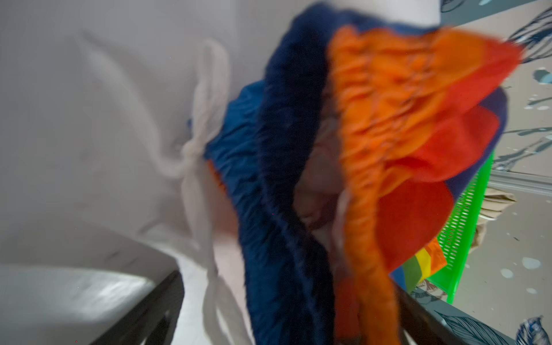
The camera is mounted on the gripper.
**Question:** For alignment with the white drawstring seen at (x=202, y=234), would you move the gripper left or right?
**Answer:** left

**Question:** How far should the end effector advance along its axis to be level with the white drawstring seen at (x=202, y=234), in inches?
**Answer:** 0.6

